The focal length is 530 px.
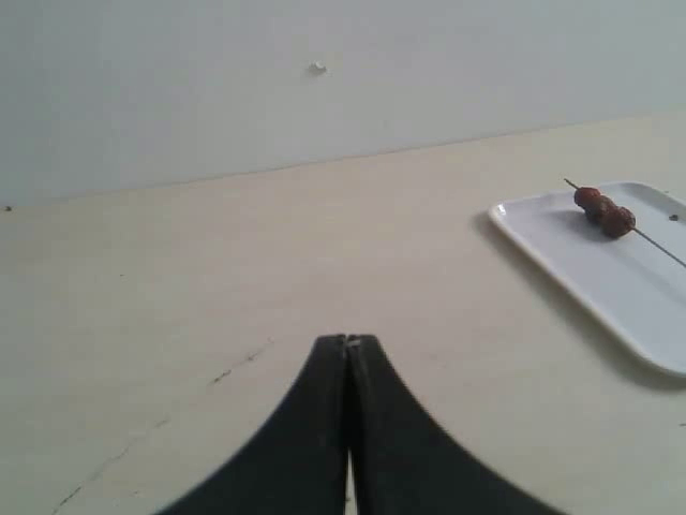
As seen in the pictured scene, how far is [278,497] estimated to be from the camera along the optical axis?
0.061m

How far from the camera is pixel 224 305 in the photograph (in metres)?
0.449

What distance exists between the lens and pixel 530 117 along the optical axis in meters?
0.788

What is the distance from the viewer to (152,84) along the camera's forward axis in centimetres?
61.0

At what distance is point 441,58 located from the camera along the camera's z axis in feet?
2.284

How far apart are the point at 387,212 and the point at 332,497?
0.507 metres

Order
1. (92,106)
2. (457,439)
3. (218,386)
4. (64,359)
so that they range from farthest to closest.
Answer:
1. (92,106)
2. (64,359)
3. (218,386)
4. (457,439)

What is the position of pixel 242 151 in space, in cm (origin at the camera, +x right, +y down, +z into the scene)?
(-12.7, -10.6, 68.4)

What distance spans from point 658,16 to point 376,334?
676mm

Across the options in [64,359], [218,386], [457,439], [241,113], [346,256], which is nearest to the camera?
[457,439]

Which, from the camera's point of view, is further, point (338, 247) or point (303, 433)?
point (338, 247)

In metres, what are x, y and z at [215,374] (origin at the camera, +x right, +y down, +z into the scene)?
(-0.090, 0.101, 0.379)

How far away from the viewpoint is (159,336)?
420 millimetres

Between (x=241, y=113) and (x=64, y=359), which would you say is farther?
(x=241, y=113)

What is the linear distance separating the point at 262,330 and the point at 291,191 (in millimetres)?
247

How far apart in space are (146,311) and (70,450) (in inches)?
5.31

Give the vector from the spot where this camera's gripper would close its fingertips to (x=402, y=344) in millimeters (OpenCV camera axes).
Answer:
(44, 51, 272)

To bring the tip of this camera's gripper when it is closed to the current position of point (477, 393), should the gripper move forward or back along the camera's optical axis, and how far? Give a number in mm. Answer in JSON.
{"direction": "forward", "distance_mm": 229}

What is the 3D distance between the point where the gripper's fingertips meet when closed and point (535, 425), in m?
0.251

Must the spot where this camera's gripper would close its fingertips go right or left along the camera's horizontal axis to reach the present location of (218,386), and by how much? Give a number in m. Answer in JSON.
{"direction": "left", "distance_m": 0.087}

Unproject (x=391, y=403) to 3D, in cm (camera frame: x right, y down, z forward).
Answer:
(0.8, 2.8, 8.6)

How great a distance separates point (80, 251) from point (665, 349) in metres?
0.522

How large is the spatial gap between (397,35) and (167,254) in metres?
0.387

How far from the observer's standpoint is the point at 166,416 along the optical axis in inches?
13.76

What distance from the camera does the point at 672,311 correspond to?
0.401 m

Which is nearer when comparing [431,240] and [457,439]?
[457,439]

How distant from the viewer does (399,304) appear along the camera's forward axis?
0.431m
